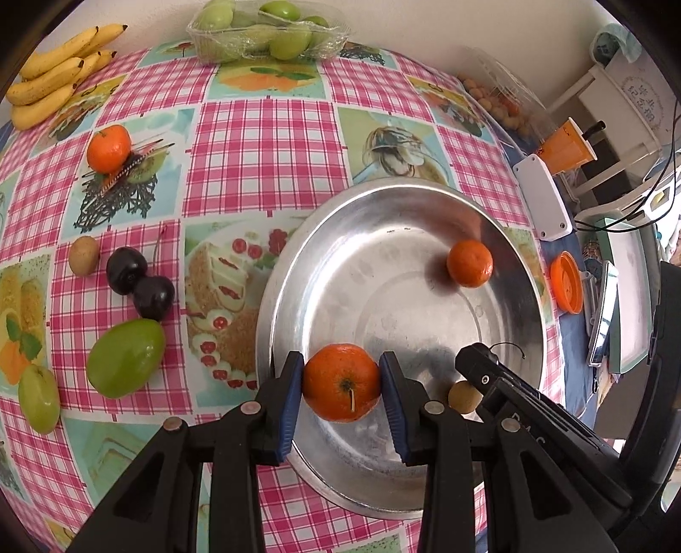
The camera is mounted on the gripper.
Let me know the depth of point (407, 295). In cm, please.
18.2 cm or so.

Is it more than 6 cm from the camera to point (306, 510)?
yep

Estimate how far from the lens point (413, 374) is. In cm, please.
About 17.1 cm from the camera.

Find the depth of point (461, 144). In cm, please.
It's about 25.1 cm away.

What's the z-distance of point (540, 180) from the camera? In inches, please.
Looks like 9.7 in.

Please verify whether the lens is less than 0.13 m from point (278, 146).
nope

